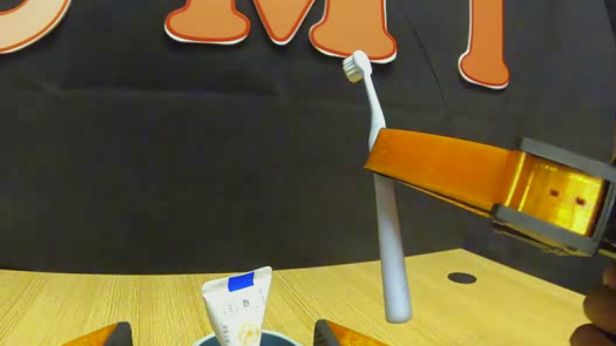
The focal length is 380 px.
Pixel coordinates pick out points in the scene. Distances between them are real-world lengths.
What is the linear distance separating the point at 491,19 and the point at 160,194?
72.8cm

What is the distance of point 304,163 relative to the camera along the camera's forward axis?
0.58 m

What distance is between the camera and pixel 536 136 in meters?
0.66

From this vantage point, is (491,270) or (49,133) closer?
(49,133)

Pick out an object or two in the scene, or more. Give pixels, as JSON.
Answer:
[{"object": "toothpaste", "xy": [237, 320]}]

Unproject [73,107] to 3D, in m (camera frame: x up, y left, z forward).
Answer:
(0.104, 0.308, 0.423)

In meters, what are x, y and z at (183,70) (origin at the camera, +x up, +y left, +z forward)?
(0.161, 0.164, 0.475)

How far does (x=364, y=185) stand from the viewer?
63.2 centimetres

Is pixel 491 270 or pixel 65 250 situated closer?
pixel 65 250

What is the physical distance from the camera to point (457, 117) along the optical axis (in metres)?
0.69

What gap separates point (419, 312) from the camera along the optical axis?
1.605ft

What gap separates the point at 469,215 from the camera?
721 mm

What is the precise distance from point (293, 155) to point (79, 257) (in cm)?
37.3

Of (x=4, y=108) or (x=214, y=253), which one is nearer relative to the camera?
(x=4, y=108)

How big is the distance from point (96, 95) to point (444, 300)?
0.61m

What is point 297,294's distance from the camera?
52.9cm

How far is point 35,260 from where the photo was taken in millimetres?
443

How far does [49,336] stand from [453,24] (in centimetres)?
85.5
